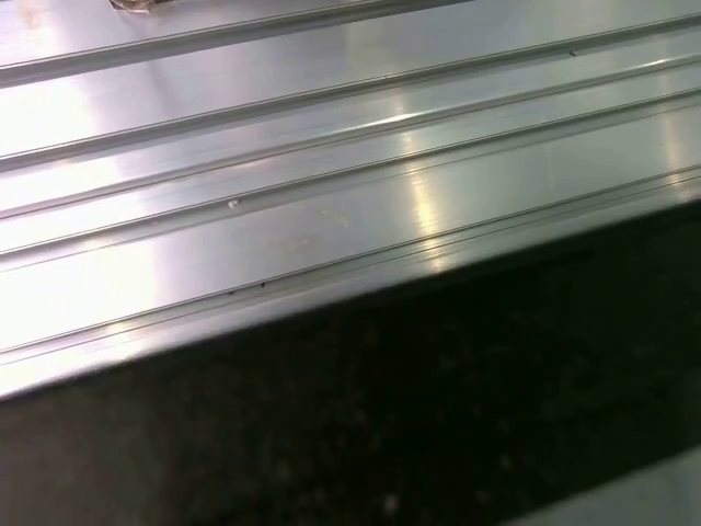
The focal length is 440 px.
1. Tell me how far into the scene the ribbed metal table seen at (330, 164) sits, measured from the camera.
8.0 inches
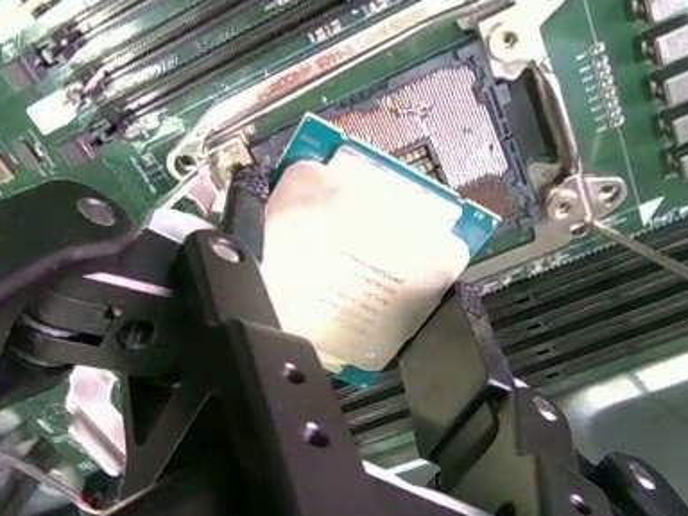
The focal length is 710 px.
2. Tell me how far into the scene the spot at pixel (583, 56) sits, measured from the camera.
6.8 inches
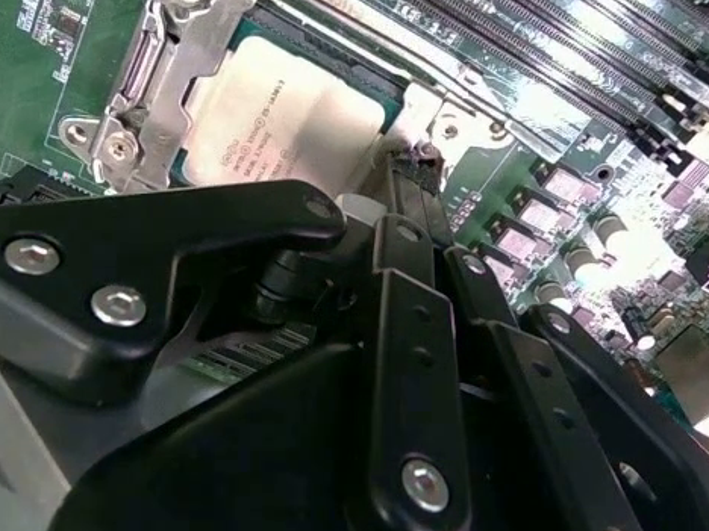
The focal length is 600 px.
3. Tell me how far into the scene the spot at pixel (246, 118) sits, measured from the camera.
5.6 inches
